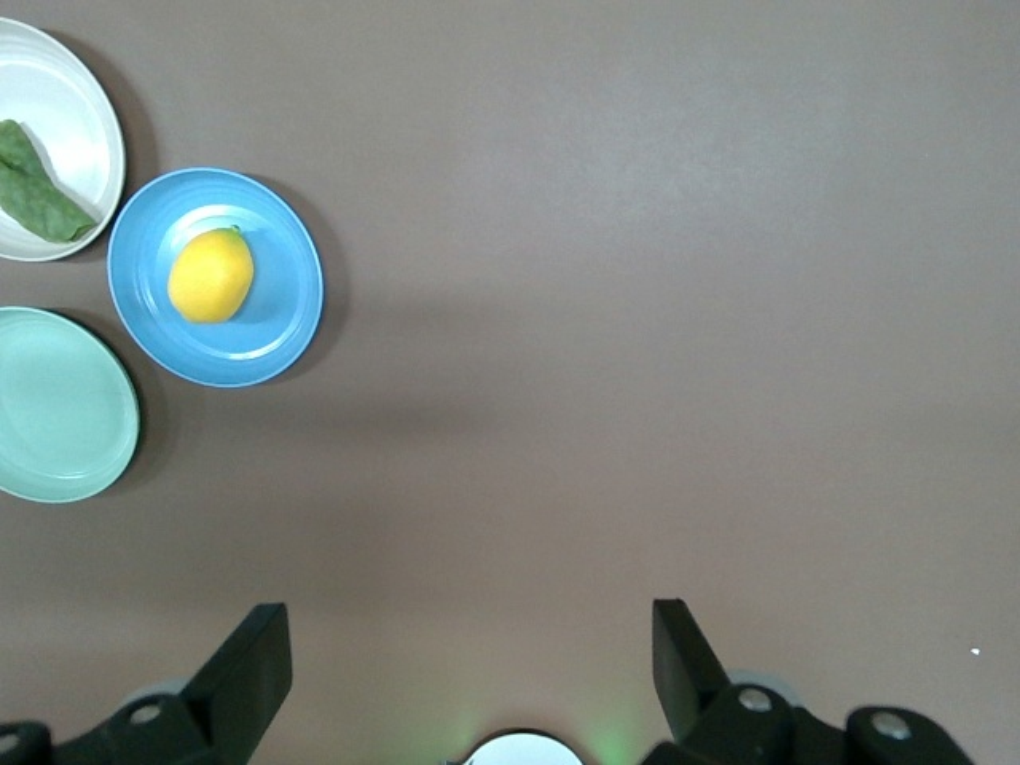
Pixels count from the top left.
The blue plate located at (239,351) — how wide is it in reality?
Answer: Around 0.198 m, I'd say.
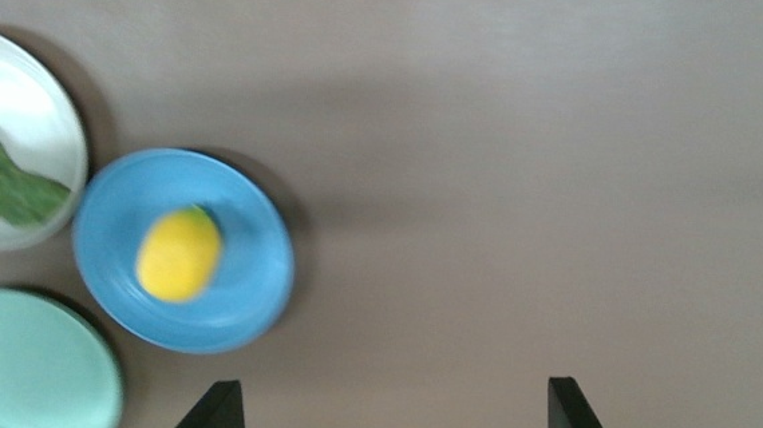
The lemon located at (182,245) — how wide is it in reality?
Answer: Around 0.063 m, I'd say.
